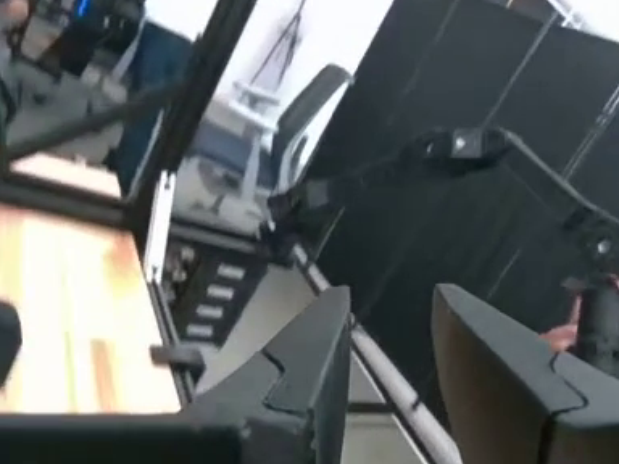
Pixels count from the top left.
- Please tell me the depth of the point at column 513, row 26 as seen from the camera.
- The camera is 219.7 centimetres from the point at column 513, row 26.
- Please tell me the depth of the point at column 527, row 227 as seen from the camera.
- The camera is 205.4 centimetres from the point at column 527, row 227.
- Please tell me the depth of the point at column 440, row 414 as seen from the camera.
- The camera is 222.4 centimetres from the point at column 440, row 414.
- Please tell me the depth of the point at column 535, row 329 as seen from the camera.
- The camera is 197.4 centimetres from the point at column 535, row 329.
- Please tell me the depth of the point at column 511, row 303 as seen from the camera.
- The camera is 205.9 centimetres from the point at column 511, row 303.
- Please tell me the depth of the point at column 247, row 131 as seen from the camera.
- The camera is 247.5 centimetres from the point at column 247, row 131.
